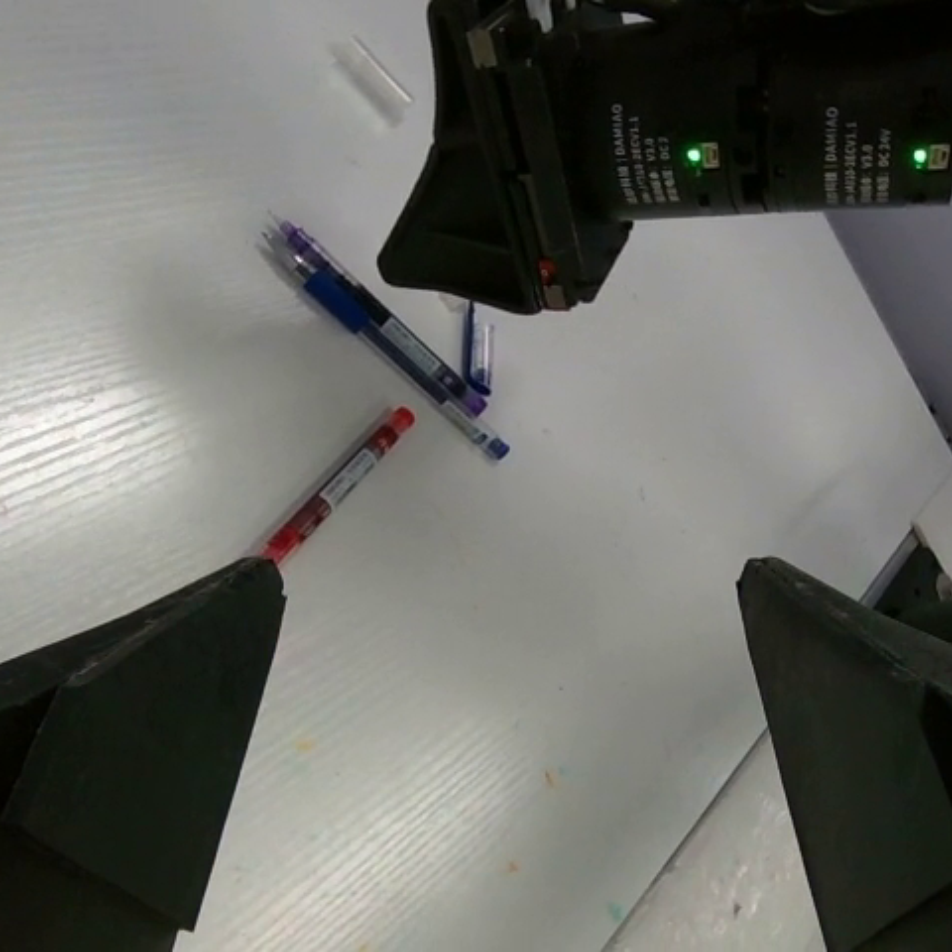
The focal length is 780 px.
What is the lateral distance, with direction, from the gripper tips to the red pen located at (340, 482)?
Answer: Close to 7.1 centimetres to the left.
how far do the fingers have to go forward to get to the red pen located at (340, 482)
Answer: 10.8 centimetres.
